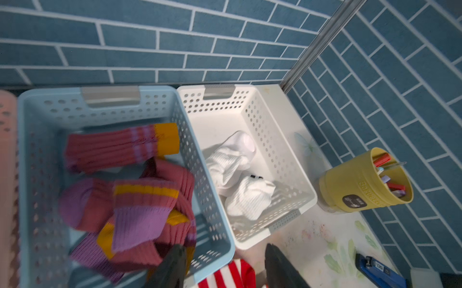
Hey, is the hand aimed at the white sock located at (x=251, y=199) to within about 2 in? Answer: nope
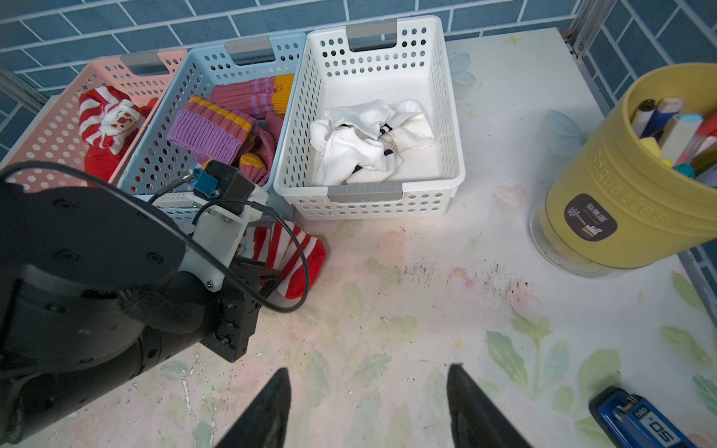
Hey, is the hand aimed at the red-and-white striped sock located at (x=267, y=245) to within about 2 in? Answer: nope
